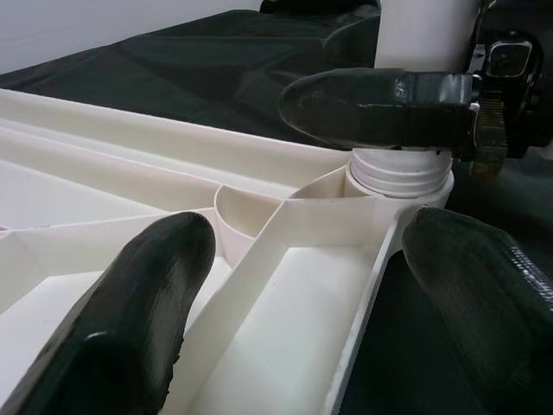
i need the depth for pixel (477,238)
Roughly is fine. 7 centimeters
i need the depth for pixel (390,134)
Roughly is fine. 11 centimeters
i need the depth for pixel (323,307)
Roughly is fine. 14 centimeters
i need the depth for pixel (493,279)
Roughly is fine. 6 centimeters
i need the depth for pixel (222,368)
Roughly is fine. 12 centimeters
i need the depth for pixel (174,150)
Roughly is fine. 22 centimeters
